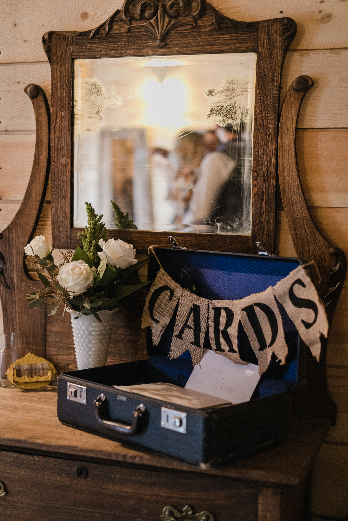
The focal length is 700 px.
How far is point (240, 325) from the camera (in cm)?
159.7
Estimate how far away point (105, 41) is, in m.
1.760
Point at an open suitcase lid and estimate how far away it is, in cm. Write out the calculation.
Pixel: (226, 287)
Edges: (168, 248), (295, 384)
Size in pixels = √((295 - 168)² + (384 - 248)²) = 186 px
Physical size ≈ 42.6 cm
Depth = focal length · physical size / size in pixels = 700 · 42.6 / 186 = 160.3 cm
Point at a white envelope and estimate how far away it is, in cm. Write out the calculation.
Pixel: (224, 378)
Edges: (192, 371), (256, 384)
Size in pixels = √((256 - 192)² + (384 - 371)²) = 65 px
Physical size ≈ 14.8 cm
Depth = focal length · physical size / size in pixels = 700 · 14.8 / 65 = 159.4 cm
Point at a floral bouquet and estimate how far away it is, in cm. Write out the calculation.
Pixel: (86, 285)
Edges: (86, 202), (91, 366)
Size in pixels = √((91 - 86)² + (366 - 202)²) = 164 px
Physical size ≈ 39.3 cm
Depth = focal length · physical size / size in pixels = 700 · 39.3 / 164 = 167.7 cm
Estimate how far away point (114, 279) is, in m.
1.713
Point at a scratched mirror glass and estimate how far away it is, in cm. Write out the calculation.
Pixel: (166, 142)
Edges: (75, 118), (250, 163)
Size in pixels = √((250 - 75)² + (163 - 118)²) = 181 px
Physical size ≈ 44.6 cm
Depth = focal length · physical size / size in pixels = 700 · 44.6 / 181 = 172.5 cm
